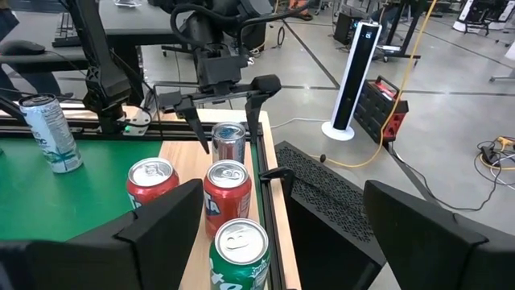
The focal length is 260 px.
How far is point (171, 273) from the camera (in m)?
0.078
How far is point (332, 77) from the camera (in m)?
3.496
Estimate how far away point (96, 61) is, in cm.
53.8
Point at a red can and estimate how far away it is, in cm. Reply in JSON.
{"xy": [153, 180], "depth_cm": 32.2}
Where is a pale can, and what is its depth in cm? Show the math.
Location: (228, 132)
Edges: (212, 142), (245, 142)
Apparent size = 245 - 212 = 33 px
True size ≈ 5.0 cm
Distance from the camera = focal length × true size / apparent size = 260 × 5.0 / 33 = 39.4 cm
